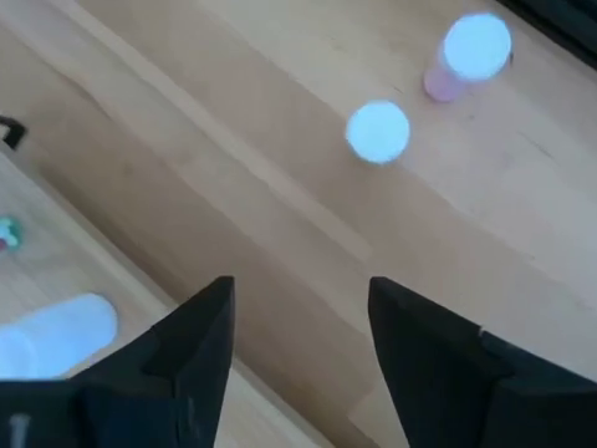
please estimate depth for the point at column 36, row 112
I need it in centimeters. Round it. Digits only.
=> 27
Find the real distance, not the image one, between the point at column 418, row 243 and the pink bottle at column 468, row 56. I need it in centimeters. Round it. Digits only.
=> 11
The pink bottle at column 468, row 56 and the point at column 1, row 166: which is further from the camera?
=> point at column 1, row 166
